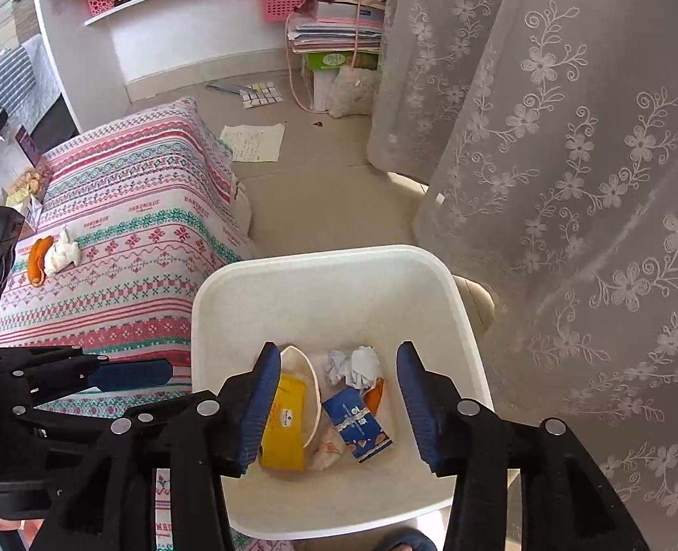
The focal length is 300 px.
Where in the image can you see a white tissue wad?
(61, 252)

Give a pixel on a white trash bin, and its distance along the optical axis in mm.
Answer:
(325,284), 278 mm

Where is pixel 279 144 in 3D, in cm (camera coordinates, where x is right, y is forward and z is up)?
(-15.4, 72.6, 34.0)

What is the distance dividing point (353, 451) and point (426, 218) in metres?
0.384

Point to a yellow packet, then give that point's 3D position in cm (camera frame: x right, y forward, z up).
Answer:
(284, 429), at (-6.5, 32.5, -18.3)

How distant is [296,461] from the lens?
31.0cm

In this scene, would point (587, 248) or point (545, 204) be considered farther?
point (545, 204)

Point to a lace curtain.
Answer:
[587,175]

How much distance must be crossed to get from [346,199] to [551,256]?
0.428 meters

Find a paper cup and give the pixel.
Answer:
(308, 397)

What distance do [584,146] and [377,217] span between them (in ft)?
1.434

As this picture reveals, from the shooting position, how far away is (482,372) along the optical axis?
8.43 inches

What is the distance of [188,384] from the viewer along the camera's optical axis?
7.93 inches

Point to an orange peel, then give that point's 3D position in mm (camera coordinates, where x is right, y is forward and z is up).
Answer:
[373,395], at (49, 409, -170)

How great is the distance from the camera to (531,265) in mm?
385

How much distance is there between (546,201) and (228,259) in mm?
410

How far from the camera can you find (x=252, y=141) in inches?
28.71

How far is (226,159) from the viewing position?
1.685 feet

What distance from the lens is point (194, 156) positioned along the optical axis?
348 millimetres

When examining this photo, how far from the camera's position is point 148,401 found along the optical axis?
0.184 meters

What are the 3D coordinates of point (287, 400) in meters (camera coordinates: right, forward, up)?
(-0.064, 0.348, -0.154)

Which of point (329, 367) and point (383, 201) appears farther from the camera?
point (383, 201)

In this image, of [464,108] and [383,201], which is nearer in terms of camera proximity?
[464,108]
